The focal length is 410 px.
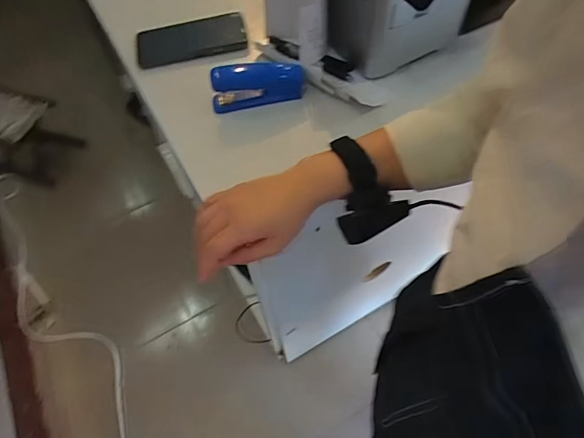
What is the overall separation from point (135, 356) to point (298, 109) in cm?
122.2

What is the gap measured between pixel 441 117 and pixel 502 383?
0.791 feet

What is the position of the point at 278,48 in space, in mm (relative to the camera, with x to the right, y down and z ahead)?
(-20, -247, 584)

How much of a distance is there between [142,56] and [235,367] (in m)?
1.195

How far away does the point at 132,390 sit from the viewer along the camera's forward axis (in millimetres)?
1382

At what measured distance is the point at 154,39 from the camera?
1.909ft

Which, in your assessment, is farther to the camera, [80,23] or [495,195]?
[80,23]

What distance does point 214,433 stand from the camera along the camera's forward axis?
4.501 feet

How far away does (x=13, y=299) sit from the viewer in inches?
51.04

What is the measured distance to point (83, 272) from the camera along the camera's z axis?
4.550 feet

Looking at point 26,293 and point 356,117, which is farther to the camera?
point 26,293

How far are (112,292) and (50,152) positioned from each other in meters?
0.608

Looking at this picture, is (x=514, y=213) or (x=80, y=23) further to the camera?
(x=80, y=23)

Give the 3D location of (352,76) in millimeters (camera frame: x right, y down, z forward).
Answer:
(83, -195, 555)

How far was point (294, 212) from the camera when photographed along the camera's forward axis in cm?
38.2

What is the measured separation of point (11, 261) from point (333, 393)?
113.2 centimetres

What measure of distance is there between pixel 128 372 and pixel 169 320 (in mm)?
211

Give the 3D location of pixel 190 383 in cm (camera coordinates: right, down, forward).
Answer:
(-35.9, 57.7, 144.4)

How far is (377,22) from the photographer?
48.6cm

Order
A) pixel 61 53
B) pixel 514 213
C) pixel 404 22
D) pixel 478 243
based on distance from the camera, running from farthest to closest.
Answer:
pixel 61 53 → pixel 404 22 → pixel 478 243 → pixel 514 213

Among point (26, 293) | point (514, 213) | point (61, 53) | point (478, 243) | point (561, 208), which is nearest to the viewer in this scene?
point (561, 208)

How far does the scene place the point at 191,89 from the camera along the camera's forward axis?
23.12 inches

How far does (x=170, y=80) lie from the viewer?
22.97 inches
